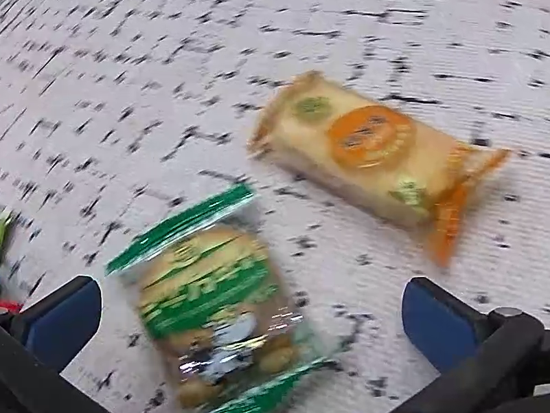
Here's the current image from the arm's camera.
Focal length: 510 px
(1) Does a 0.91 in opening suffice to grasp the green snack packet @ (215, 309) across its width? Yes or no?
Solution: no
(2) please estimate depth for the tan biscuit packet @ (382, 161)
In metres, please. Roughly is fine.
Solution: ~0.16 m
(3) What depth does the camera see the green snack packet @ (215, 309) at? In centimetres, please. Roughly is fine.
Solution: ~15 cm
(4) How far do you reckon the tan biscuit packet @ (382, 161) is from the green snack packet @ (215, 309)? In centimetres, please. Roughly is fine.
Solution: ~7 cm
